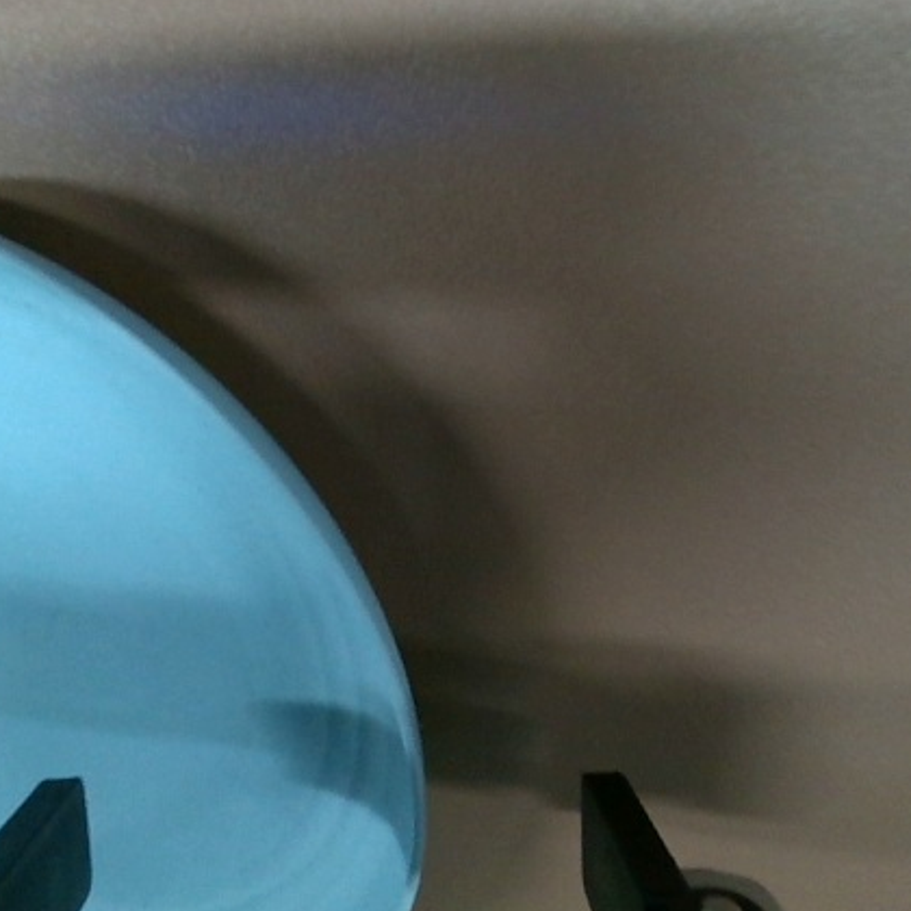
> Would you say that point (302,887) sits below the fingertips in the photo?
Yes.
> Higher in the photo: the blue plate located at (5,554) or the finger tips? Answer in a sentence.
The blue plate located at (5,554) is higher in the photo.
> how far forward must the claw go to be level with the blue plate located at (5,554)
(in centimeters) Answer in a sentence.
In the gripper's forward direction, the gap from the tips to the blue plate located at (5,554) measures 1.0 cm.
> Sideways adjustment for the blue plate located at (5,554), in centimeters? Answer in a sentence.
The off-center distance of the blue plate located at (5,554) from the gripper centerline is 6.7 cm left.
